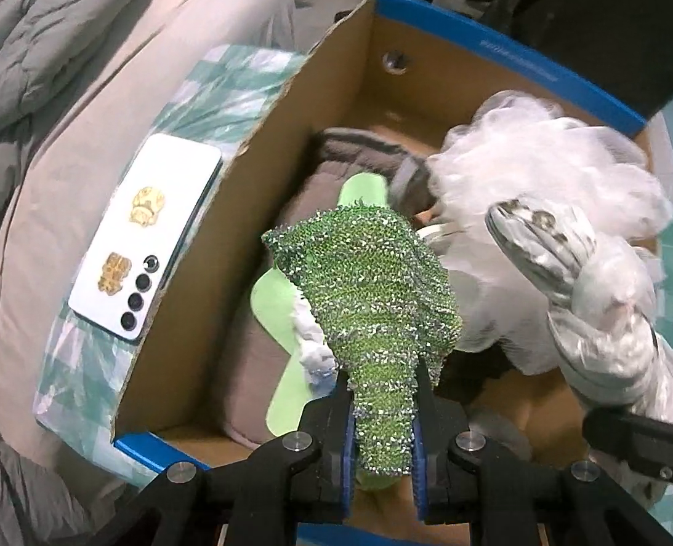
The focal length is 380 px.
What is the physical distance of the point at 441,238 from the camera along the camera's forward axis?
0.207 metres

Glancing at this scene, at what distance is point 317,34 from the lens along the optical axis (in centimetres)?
129.7

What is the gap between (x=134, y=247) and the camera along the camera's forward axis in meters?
0.258

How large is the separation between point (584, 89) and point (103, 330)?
1.290 feet

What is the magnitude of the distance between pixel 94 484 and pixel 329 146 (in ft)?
1.510

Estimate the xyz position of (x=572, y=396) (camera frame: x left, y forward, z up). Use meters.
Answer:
(-0.151, 0.203, -0.082)

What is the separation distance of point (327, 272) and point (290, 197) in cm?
14.6

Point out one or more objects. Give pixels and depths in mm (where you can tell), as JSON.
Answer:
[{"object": "sparkly green scrub cloth", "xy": [375, 288], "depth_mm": 109}, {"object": "grey-brown cushion", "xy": [283, 220]}, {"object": "white phone", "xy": [148, 232], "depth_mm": 262}]

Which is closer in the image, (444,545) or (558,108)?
(444,545)

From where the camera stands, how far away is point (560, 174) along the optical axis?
0.153 m

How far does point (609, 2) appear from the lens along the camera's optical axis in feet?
1.892

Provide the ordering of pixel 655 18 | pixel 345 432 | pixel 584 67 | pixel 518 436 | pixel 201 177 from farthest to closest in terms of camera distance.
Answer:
pixel 584 67
pixel 655 18
pixel 201 177
pixel 518 436
pixel 345 432

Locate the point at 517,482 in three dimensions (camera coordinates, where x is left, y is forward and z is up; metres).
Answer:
(-0.035, 0.061, -0.042)

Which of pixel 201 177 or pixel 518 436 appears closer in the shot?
pixel 518 436

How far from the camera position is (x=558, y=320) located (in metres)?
0.116

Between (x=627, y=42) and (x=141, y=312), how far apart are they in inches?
46.76

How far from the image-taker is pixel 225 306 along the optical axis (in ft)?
0.689

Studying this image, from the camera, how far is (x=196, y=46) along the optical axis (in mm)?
667
